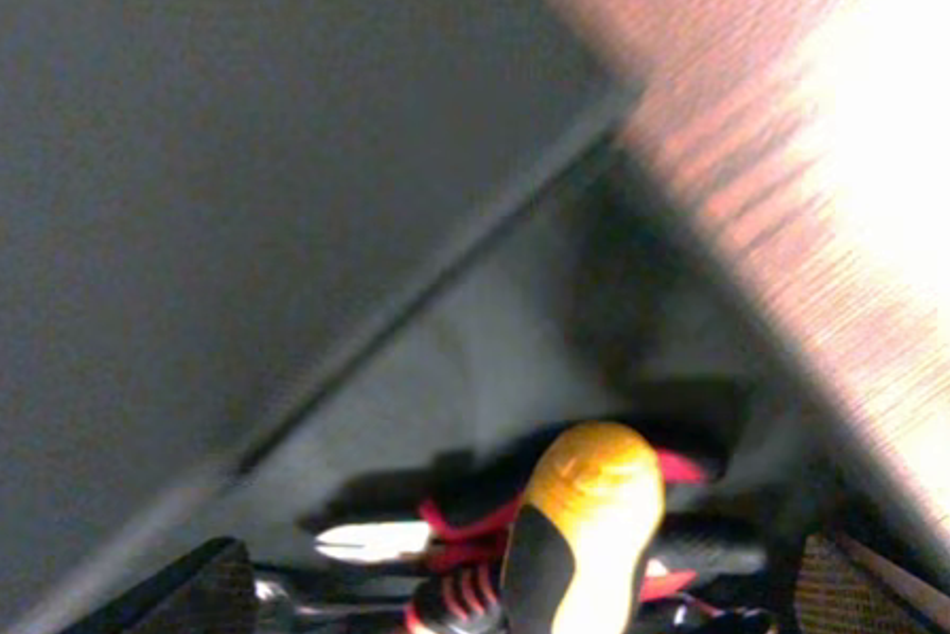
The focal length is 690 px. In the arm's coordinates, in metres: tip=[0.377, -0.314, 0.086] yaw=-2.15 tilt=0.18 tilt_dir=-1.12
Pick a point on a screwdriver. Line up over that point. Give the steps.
Screwdriver: pixel (588, 516)
Going straight down, the gripper lands at: (497, 357)
Error right in the picture ≈ 0.014 m
Error up in the picture ≈ -0.011 m
Picture right, in the arm's axes = (cos(yaw), sin(yaw)) = (cos(-2.15), sin(-2.15)) = (-0.547, -0.837)
Picture up, in the arm's axes = (-sin(yaw), cos(yaw)) = (0.837, -0.547)
Move = error right * picture right + error up * picture up = 0.014 * (-0.547, -0.837) + (-0.011) * (0.837, -0.547) = (-0.017, -0.006) m
New position = tip + move = (0.377, -0.314) + (-0.017, -0.006) = (0.360, -0.320) m
Length of the move = sqrt((-0.017)^2 + (-0.006)^2) = 0.018 m
Already lined up (within 0.02 m)? 0.018 < 0.02, so yes
